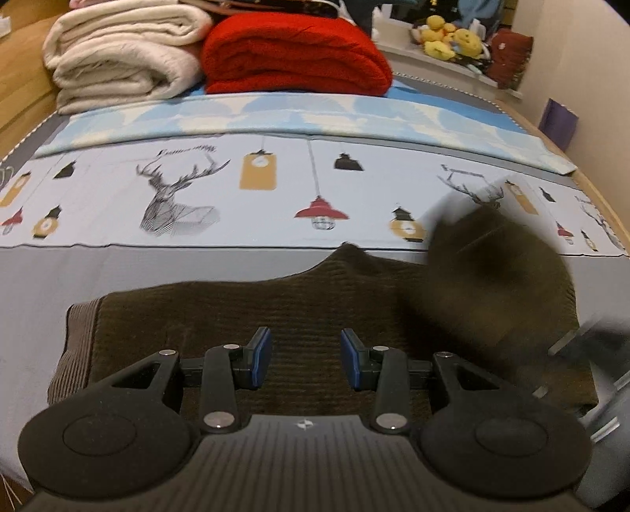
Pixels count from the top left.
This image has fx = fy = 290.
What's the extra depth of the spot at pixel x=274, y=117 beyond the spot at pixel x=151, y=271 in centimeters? 30.0 cm.
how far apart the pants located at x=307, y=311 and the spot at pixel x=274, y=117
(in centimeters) 52.8 cm.
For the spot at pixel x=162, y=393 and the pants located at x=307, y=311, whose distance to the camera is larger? The pants located at x=307, y=311.
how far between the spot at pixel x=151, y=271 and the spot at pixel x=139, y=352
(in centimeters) 14.0 cm.
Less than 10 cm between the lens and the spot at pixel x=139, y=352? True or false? False.
